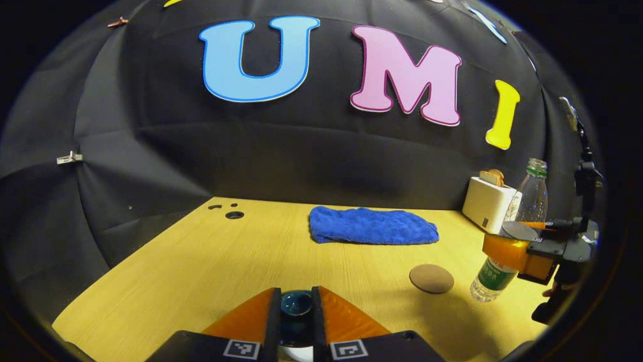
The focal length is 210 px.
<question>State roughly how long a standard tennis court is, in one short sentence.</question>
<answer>A standard tennis court is about 23.8 metres (78 feet) long.</answer>
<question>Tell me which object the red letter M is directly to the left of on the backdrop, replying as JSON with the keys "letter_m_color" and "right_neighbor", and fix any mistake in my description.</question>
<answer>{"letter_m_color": "pink, not red", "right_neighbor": "yellow letter I"}</answer>
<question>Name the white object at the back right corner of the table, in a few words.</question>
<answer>A toaster with bread</answer>
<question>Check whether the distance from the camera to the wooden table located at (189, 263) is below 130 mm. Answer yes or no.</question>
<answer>no</answer>
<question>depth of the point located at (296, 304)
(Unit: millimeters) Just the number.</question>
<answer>112</answer>
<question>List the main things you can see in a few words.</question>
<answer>Table, cloth, bottle, toaster, round disc, letters, grippers, black backdrop</answer>
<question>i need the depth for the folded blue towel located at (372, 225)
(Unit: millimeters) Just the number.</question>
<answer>491</answer>
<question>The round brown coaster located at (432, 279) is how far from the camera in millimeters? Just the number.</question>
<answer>302</answer>
